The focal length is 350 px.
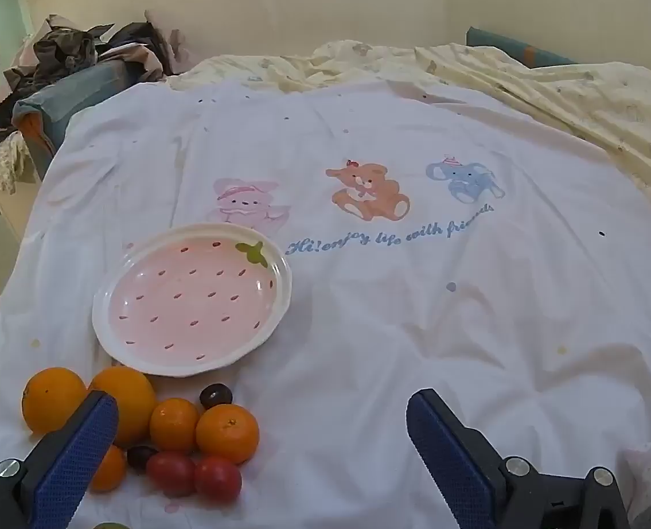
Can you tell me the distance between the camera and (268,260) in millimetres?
359

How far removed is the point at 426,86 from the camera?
0.844 metres

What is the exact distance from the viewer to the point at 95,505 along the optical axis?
0.161 metres

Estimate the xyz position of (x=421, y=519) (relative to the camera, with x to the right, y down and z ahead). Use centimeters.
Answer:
(6.8, 15.3, 17.2)

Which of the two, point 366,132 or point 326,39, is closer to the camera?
point 366,132

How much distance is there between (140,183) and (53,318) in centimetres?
27.9

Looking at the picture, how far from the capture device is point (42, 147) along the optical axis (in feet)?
1.505

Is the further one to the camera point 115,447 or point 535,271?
point 535,271

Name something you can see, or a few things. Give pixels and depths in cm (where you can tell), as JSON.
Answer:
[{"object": "white sheet", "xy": [392, 342], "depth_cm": 28.8}, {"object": "cream quilt", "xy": [564, 95]}, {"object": "pink strawberry-pattern plate", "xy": [277, 307], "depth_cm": 30.9}]

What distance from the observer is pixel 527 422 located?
0.729 ft

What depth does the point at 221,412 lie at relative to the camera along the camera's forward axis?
0.720ft

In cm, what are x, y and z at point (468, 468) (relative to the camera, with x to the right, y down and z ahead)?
(3.7, 4.7, 7.0)

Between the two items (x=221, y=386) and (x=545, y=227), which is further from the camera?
(x=545, y=227)

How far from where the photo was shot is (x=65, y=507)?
52mm

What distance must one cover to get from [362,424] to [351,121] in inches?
22.87

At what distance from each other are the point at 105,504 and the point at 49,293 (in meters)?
0.243

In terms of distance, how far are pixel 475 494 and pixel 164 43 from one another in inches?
62.67

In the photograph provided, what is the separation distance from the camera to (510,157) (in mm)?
554
